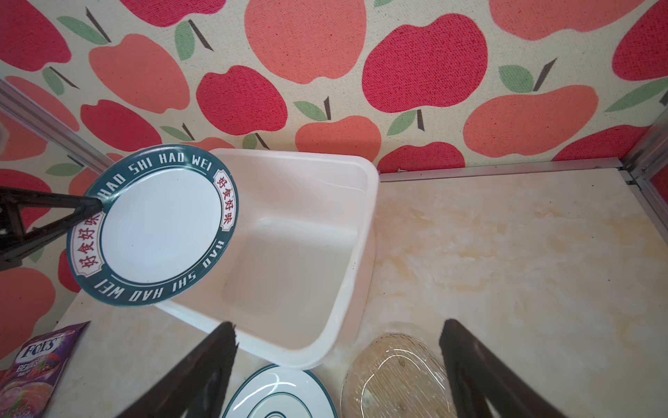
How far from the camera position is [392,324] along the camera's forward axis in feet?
1.16

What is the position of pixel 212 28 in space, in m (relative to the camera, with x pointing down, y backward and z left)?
(-0.251, -0.366, 0.196)

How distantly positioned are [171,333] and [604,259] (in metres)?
0.71

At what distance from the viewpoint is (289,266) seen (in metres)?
0.45

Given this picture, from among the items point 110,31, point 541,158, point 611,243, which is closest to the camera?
point 611,243

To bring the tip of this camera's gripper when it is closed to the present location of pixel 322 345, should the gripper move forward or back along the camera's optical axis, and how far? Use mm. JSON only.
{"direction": "forward", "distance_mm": 110}

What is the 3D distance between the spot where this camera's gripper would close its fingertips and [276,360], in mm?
148

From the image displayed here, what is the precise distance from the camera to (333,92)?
16.47 inches

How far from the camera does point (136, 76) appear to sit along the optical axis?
1.467 feet

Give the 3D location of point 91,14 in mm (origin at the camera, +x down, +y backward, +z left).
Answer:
(-276, -372, 393)

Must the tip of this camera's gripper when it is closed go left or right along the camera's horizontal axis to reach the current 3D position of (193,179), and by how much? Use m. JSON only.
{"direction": "left", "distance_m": 0.181}

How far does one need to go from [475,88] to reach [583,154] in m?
0.26

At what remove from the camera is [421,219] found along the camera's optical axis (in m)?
0.43

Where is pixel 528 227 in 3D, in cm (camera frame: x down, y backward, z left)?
(4.2, -37.8, -30.9)

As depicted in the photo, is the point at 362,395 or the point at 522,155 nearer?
the point at 362,395

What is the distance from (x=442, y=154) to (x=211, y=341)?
1.634ft

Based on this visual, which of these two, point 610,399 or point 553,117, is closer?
point 610,399

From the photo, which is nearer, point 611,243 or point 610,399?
point 610,399

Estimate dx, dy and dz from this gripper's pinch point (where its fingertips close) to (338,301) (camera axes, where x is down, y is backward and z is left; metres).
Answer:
(0.038, -0.124, -0.002)

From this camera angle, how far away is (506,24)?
1.014 ft

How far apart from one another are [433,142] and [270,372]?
0.47 meters

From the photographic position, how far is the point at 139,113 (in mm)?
514

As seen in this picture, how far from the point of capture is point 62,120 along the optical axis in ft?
1.84

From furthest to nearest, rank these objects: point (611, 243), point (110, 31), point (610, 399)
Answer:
point (110, 31) → point (611, 243) → point (610, 399)

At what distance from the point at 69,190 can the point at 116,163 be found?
0.53m

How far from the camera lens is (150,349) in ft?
1.42

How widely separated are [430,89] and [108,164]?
2.781 feet
